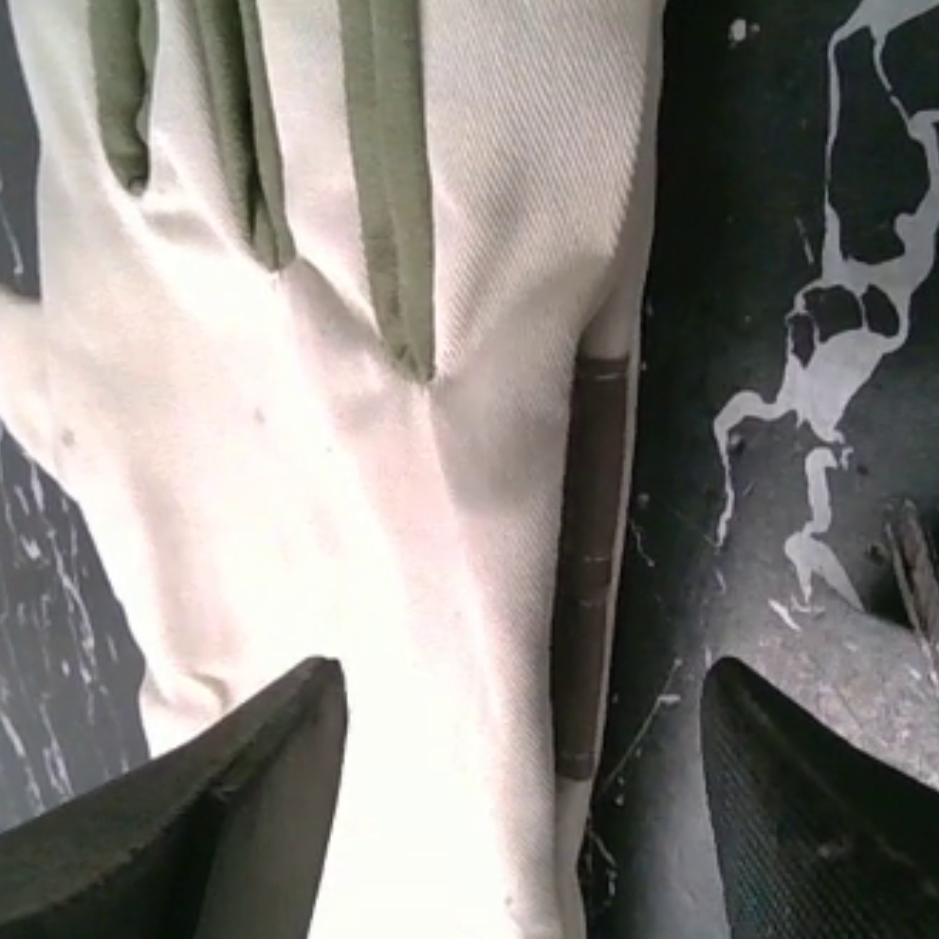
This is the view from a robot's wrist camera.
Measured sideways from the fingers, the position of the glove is 1.0 inches left.
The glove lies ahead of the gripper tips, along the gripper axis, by 2.7 inches.
